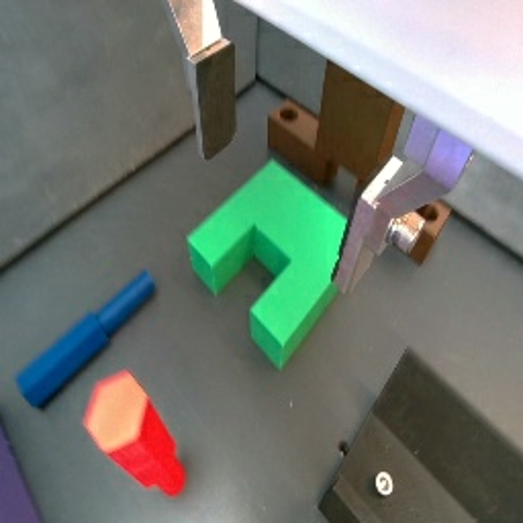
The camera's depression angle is 53°.
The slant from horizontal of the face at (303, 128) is 2°.
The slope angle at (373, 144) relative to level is 89°.
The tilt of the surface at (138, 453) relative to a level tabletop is 90°.
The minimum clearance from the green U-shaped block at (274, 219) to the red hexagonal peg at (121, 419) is 7.6 cm.
